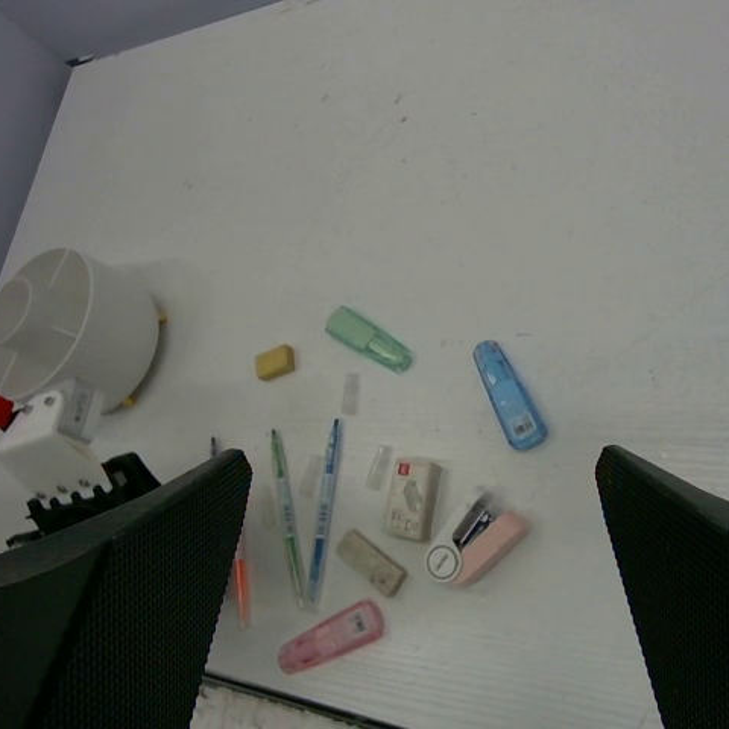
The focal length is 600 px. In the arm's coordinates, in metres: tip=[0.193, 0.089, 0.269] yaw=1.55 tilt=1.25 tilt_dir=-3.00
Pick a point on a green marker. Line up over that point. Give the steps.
Green marker: pixel (286, 504)
Where the gripper would land: (603, 527)
Offset right in the image: about -0.241 m
Offset up in the image: about 0.025 m
Image right, in the arm's axes = (cos(yaw), sin(yaw)) = (cos(1.55), sin(1.55)) = (0.021, 1.000)
Image up, in the arm's axes = (-sin(yaw), cos(yaw)) = (-1.000, 0.021)
Move = offset right * image right + offset up * image up = -0.241 * (0.021, 1.000) + 0.025 * (-1.000, 0.021) = (-0.030, -0.240) m
Goal = tip + move = (0.193, 0.089) + (-0.030, -0.240) = (0.163, -0.151) m
Distance to move = sqrt((-0.030)^2 + (-0.240)^2) = 0.242 m
Lined up before the move (within 0.02 m)? 0.242 >= 0.02, so no
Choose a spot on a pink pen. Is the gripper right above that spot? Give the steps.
Pink pen: pixel (357, 626)
Where the gripper would land: (603, 527)
Offset right in the image: about -0.168 m
Offset up in the image: about -0.062 m
Image right, in the arm's axes = (cos(yaw), sin(yaw)) = (cos(1.55), sin(1.55)) = (0.021, 1.000)
Image up, in the arm's axes = (-sin(yaw), cos(yaw)) = (-1.000, 0.021)
Move = offset right * image right + offset up * image up = -0.168 * (0.021, 1.000) + (-0.062) * (-1.000, 0.021) = (0.058, -0.169) m
Goal = tip + move = (0.193, 0.089) + (0.058, -0.169) = (0.251, -0.080) m
Distance to move = sqrt(0.058^2 + (-0.169)^2) = 0.179 m
Lined up (within 0.02 m)? 0.179 >= 0.02, so no
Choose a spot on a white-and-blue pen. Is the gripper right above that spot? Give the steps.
White-and-blue pen: pixel (327, 497)
Where the gripper would land: (603, 527)
Offset right in the image: about -0.202 m
Offset up in the image: about 0.029 m
Image right, in the arm's axes = (cos(yaw), sin(yaw)) = (cos(1.55), sin(1.55)) = (0.021, 1.000)
Image up, in the arm's axes = (-sin(yaw), cos(yaw)) = (-1.000, 0.021)
Move = offset right * image right + offset up * image up = -0.202 * (0.021, 1.000) + 0.029 * (-1.000, 0.021) = (-0.033, -0.201) m
Goal = tip + move = (0.193, 0.089) + (-0.033, -0.201) = (0.160, -0.112) m
Distance to move = sqrt((-0.033)^2 + (-0.201)^2) = 0.204 m
Lined up (within 0.02 m)? 0.204 >= 0.02, so no
